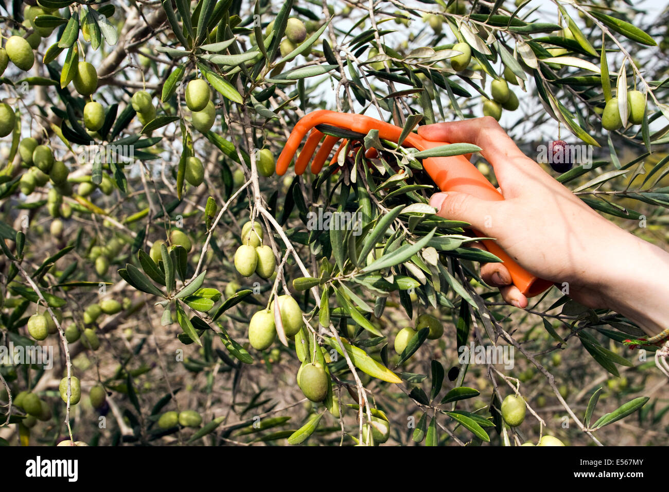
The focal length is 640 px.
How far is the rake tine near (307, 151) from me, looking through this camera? Close to 40.5cm.
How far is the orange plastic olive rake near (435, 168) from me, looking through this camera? Close to 39.7cm.
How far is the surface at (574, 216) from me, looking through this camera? Close to 36.7cm.
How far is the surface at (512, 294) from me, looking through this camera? Close to 38.1cm.
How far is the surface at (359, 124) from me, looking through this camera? Close to 36.9cm.
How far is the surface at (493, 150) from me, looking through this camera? Close to 39.9cm.
